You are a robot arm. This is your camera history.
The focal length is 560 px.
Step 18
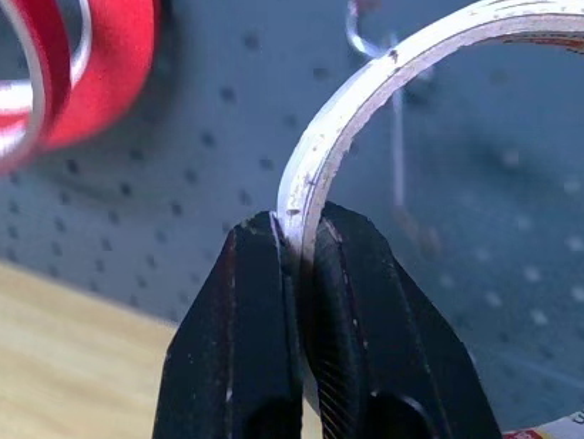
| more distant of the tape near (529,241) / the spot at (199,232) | the spot at (199,232) |
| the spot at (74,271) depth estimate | 318 mm |
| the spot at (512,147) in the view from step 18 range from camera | 201 mm |
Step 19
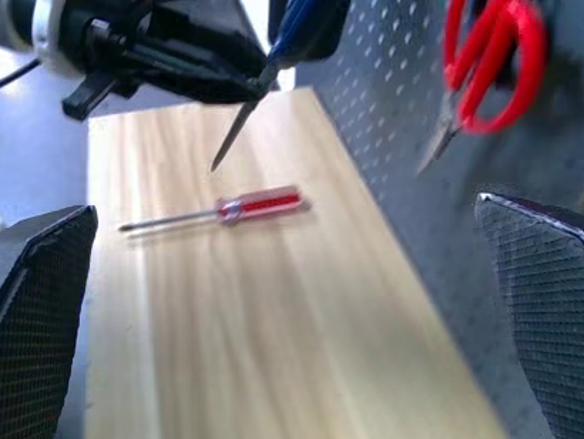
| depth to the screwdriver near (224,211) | 554 mm |
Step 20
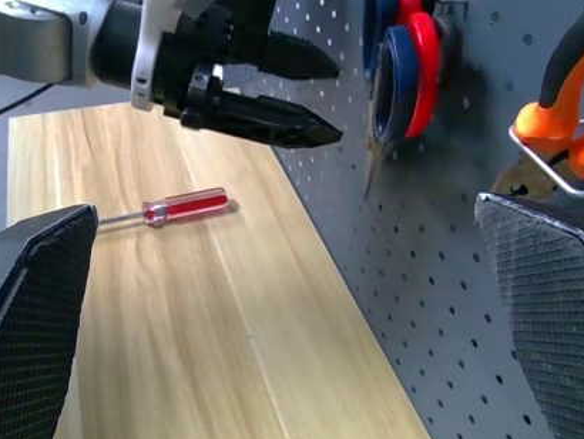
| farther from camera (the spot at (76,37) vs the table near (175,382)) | the table near (175,382) |
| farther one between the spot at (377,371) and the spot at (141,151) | the spot at (141,151) |
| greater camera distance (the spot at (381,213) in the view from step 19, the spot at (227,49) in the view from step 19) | the spot at (381,213) in the view from step 19 |
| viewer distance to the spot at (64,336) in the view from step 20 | 84 mm |
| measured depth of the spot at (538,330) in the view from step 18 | 270 mm |
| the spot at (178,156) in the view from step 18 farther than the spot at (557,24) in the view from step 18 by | 147 mm |
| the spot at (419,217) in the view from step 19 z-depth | 493 mm |
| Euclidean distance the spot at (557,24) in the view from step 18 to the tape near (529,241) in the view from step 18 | 161 mm |
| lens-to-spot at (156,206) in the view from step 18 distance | 265 mm |
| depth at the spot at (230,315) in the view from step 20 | 472 mm |
